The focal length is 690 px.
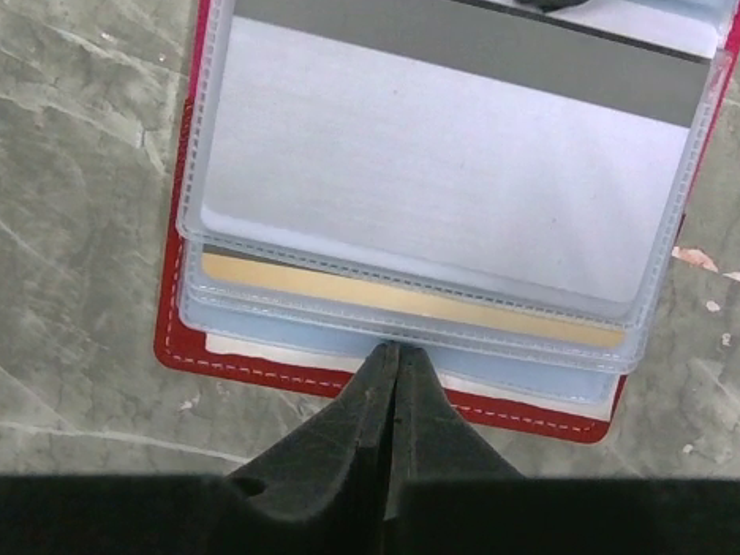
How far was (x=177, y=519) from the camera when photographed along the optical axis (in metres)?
0.03

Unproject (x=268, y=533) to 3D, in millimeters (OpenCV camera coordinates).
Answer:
(-6, 16, 42)

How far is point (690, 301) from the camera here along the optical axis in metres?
0.15

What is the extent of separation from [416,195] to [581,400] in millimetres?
61

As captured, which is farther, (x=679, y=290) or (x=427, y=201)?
(x=679, y=290)

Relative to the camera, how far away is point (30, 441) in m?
0.16

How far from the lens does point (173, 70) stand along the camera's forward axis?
0.459 ft

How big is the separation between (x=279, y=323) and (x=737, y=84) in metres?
0.11

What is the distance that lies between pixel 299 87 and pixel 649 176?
2.66 inches

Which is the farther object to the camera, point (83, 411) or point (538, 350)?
point (83, 411)

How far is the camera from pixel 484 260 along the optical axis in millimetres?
133

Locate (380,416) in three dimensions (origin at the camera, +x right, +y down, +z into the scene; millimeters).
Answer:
(2, 20, 101)

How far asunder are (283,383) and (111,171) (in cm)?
5.8

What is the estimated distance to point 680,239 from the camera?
0.15 m

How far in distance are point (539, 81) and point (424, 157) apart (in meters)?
0.03

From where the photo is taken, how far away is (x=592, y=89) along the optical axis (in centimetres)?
12.3

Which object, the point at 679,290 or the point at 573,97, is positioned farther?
the point at 679,290

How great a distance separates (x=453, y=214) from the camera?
5.11 inches

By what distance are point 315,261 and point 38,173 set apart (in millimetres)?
62

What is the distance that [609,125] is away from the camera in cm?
12.5

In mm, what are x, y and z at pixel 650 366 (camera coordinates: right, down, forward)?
(65, 21, 155)
